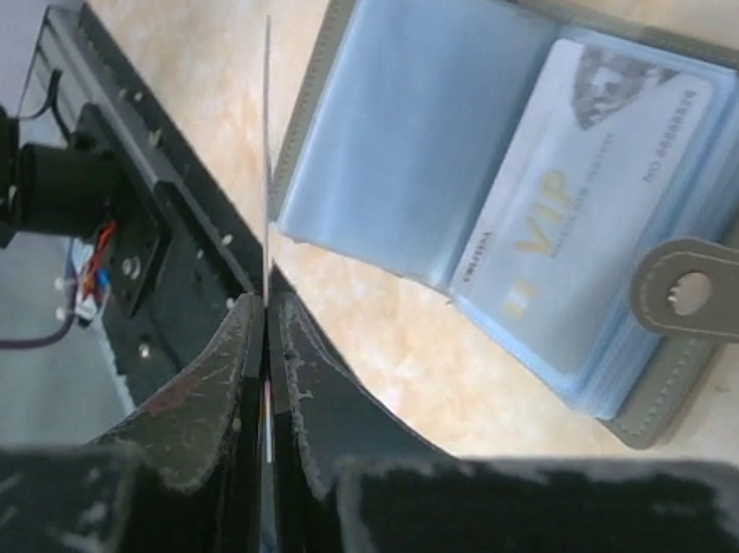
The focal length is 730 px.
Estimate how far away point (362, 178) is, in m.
0.234
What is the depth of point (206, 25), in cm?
44.0
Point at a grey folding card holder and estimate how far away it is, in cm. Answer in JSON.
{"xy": [709, 287], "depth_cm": 15.1}
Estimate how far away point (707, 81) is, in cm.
17.7
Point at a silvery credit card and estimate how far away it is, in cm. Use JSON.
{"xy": [615, 109], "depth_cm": 19.7}
